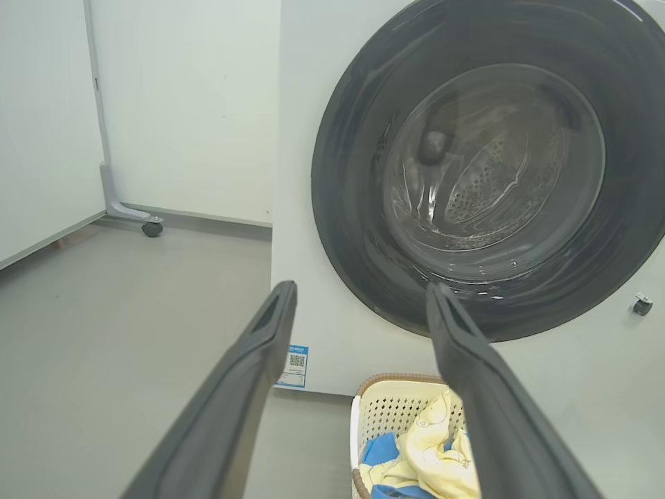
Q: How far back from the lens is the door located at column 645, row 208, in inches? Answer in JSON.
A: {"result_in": 16.1}
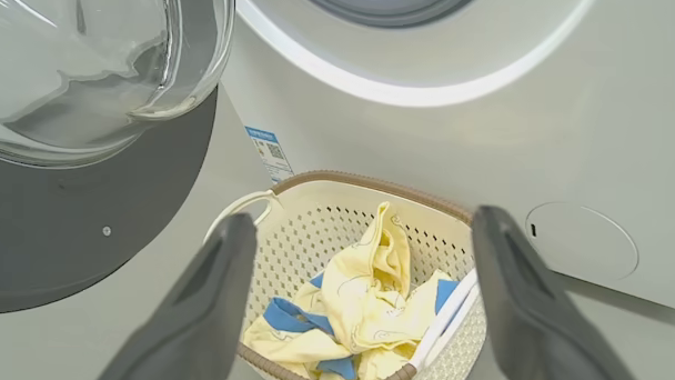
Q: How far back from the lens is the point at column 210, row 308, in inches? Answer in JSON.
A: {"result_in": 3.5}
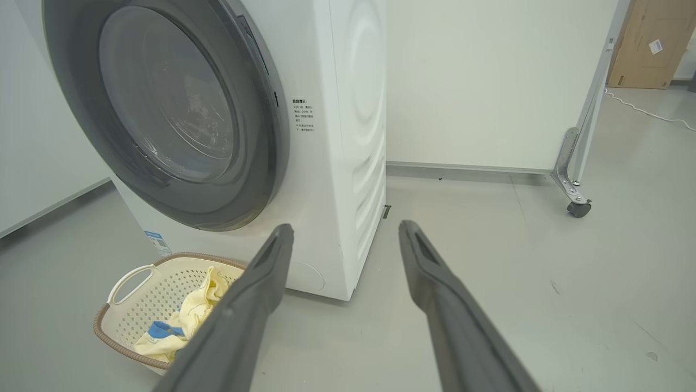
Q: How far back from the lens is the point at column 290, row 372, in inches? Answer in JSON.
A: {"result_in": 20.6}
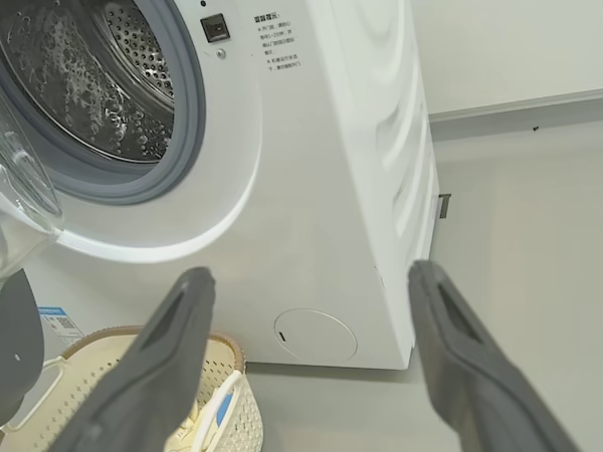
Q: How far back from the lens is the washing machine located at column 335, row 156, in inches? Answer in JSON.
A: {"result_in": 18.3}
